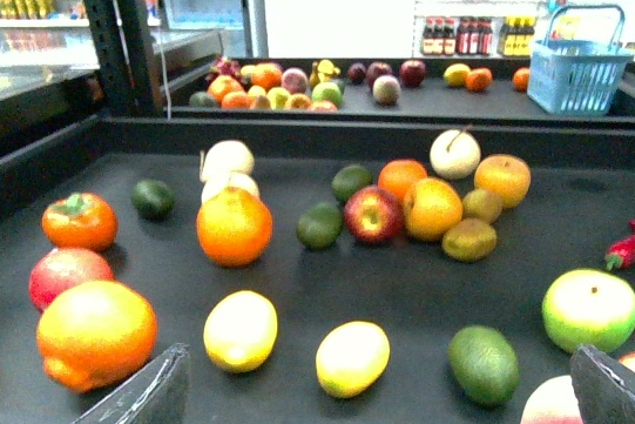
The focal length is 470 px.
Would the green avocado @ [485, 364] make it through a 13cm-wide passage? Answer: yep
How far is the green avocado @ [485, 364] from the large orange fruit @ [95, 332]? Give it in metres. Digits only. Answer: 0.34
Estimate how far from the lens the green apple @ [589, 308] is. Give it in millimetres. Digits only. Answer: 444
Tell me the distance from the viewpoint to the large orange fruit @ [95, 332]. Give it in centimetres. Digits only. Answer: 40
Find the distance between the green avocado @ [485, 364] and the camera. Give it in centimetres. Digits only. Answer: 40
